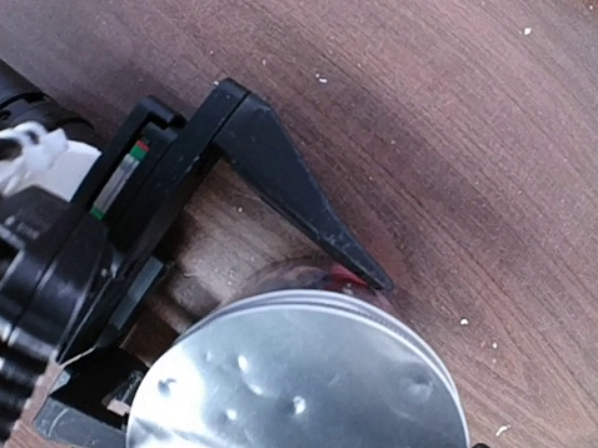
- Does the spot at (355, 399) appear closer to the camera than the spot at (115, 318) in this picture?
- Yes.
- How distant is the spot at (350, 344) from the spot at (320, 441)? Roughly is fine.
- Around 1 inch.
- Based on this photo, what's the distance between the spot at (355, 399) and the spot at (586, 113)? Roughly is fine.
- Around 8 inches.
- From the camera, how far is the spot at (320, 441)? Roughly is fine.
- Around 3 inches.
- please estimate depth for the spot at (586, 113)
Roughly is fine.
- Around 7 inches.
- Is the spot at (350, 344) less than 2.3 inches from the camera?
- No.
